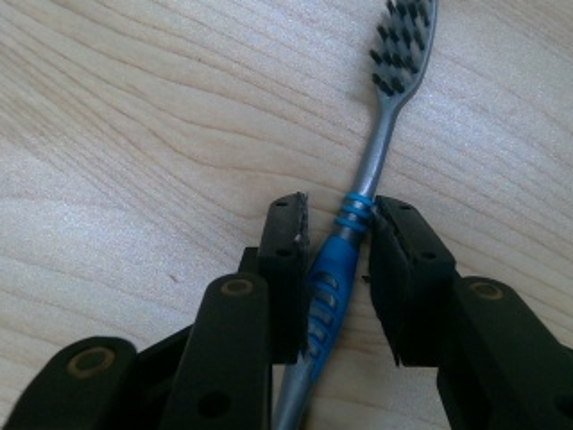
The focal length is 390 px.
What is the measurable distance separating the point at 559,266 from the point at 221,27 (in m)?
0.12

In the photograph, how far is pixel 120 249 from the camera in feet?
0.37

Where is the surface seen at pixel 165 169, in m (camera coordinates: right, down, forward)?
(-0.034, -0.013, 0.111)

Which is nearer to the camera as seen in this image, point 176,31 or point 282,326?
point 282,326

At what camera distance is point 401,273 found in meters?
0.07

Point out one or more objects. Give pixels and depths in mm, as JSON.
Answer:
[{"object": "desk", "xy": [63, 135], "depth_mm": 111}, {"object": "toothbrush", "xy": [350, 230], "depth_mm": 90}]

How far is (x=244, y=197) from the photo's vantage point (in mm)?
111

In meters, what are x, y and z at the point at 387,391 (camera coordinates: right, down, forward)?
(0.030, 0.053, 0.115)

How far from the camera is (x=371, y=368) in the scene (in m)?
0.11

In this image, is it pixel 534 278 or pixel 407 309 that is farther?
pixel 534 278

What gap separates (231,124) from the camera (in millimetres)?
109

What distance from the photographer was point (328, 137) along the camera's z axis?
0.11 meters

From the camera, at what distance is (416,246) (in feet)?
0.24

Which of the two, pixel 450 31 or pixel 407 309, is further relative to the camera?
pixel 450 31

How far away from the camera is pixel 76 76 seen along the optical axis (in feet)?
0.36

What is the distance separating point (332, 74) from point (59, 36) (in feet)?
0.24

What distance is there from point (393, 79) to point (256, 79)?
3.7 cm
